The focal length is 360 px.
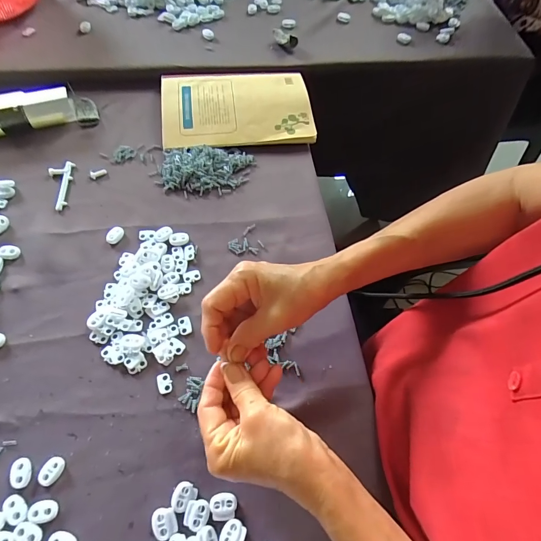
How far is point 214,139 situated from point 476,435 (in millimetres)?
439

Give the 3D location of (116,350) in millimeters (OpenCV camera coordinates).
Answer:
(-153, 79, 354)

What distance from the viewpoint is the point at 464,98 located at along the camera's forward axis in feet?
2.052

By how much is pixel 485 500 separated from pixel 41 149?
59.1 centimetres

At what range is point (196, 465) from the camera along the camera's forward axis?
0.313 m

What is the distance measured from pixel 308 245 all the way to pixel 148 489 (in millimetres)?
292

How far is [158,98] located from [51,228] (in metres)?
0.256

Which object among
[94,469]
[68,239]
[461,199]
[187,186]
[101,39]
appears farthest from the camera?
[101,39]

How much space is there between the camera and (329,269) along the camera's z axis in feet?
0.994

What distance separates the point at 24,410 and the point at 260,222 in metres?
0.308

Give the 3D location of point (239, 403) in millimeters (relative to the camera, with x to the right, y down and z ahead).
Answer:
(-24, 102, 276)

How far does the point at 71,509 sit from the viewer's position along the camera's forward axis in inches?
11.54

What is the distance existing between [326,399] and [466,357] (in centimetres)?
12.6

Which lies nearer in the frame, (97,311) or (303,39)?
(97,311)

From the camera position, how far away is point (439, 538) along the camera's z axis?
0.245 meters

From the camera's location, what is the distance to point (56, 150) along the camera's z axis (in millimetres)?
478

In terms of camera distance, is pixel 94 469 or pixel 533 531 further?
pixel 94 469

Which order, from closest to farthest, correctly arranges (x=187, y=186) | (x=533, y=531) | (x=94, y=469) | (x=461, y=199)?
(x=533, y=531), (x=94, y=469), (x=461, y=199), (x=187, y=186)

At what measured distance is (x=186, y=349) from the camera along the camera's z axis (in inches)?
14.25

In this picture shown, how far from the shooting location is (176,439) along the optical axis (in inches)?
12.68

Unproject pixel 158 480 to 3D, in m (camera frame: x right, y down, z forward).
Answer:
(-0.096, 0.181, 0.306)

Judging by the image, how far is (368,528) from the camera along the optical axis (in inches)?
9.05

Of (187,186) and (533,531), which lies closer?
(533,531)
